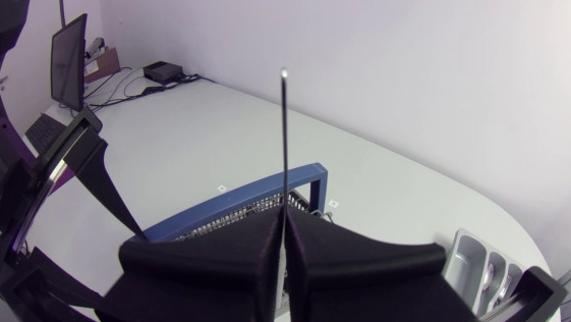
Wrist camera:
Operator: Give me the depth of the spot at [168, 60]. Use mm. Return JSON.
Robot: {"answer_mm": 1063}
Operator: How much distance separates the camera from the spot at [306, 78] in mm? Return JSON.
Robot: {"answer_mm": 664}
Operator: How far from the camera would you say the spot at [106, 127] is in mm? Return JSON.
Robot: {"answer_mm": 637}
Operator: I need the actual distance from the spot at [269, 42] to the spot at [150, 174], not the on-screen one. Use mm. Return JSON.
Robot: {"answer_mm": 524}
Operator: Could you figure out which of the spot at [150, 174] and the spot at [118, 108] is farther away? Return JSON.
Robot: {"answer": "spot at [118, 108]"}
